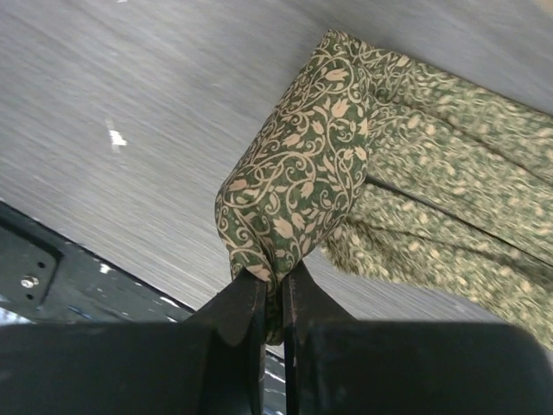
how far till the fingertips are even with the patterned fabric at (516, 185)
A rough figure will do.
Answer: About 7 centimeters
From the jaws, how far left or right is the patterned fabric at (516, 185)? A rough figure will do.
Answer: Right: 14 centimeters
